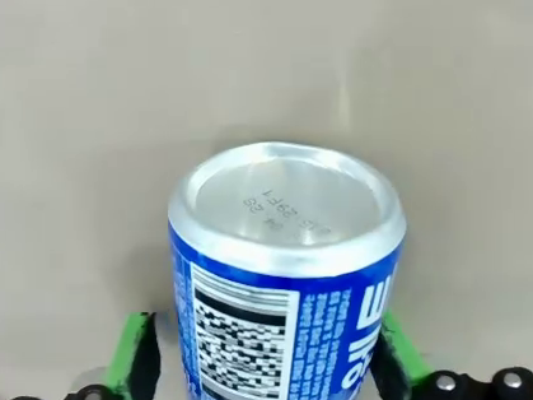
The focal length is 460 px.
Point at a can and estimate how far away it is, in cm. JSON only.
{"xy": [288, 231], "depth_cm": 9.3}
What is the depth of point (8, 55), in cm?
11.0
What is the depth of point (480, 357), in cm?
15.1
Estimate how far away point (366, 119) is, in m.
0.11
